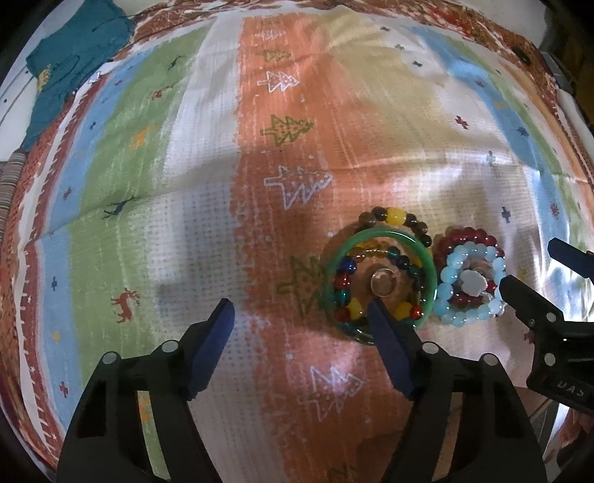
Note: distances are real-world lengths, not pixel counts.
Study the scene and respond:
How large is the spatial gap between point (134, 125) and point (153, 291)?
0.617ft

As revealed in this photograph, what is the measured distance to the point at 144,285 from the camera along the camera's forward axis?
12.7 cm

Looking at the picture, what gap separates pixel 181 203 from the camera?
13.4cm

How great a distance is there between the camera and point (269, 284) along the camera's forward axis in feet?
0.438

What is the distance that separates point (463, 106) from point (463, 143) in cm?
8.3

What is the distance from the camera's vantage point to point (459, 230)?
0.473ft

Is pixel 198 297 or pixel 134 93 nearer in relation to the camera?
pixel 198 297

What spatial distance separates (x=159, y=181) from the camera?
15.0 centimetres

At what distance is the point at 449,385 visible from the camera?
5.1cm

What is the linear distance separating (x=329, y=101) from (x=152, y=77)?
0.259 m

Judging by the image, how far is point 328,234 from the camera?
0.144m

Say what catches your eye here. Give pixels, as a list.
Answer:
- dark red bead bracelet (463, 236)
- multicoloured bead bracelet (343, 282)
- brown-and-yellow bead bracelet (395, 216)
- light blue bead bracelet (447, 290)
- teal garment (74, 55)
- green bangle (378, 234)

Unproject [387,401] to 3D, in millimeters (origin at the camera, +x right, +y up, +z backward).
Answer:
(56, -102, -115)

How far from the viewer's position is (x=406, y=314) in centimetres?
12.4

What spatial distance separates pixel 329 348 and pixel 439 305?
78 mm

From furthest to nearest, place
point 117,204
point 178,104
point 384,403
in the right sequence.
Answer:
point 178,104
point 117,204
point 384,403

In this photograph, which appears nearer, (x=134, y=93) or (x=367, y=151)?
(x=367, y=151)

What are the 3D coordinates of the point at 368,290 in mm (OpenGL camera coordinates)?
(42, -28, -137)
